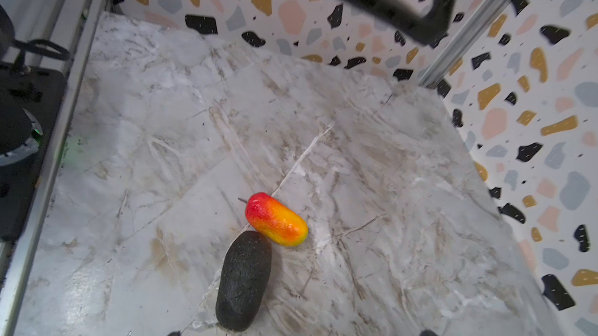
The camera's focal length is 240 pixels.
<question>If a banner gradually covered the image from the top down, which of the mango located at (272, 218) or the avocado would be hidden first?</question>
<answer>the mango</answer>
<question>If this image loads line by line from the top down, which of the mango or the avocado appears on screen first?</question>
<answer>the mango</answer>
